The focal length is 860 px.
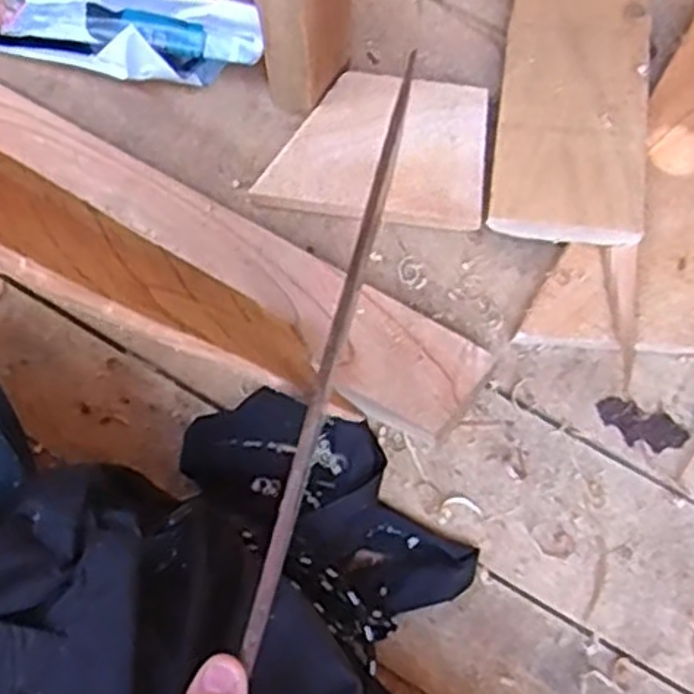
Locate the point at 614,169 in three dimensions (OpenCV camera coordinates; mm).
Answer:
(155, -104, 507)

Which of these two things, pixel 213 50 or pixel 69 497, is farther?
pixel 213 50

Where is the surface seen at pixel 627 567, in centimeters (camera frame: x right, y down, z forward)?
(15.2, 12.0, 48.2)

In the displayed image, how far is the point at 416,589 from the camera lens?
459 millimetres

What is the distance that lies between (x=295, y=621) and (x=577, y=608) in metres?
0.199

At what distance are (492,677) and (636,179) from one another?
28.9 centimetres

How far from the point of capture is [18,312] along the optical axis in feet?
1.664

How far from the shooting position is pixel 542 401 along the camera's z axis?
505 mm

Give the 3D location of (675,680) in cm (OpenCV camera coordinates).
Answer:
(17.3, 17.5, 46.9)

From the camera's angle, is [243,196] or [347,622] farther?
[243,196]

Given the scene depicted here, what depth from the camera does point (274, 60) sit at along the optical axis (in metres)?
0.515

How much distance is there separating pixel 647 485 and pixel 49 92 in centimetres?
43.2

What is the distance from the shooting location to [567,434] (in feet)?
1.646

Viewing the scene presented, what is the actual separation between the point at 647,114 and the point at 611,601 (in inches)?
11.28

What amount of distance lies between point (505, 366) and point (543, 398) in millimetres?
28

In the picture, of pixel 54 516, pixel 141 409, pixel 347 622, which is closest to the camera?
pixel 54 516

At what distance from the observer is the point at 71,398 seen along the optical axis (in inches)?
19.58

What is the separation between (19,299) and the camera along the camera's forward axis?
1.671 ft

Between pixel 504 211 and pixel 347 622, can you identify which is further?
pixel 504 211

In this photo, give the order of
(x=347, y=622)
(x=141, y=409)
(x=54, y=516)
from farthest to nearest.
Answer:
(x=141, y=409) > (x=347, y=622) > (x=54, y=516)

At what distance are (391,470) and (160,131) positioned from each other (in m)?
0.258

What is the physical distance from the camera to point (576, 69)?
53.4 centimetres

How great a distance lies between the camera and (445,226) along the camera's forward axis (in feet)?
1.701
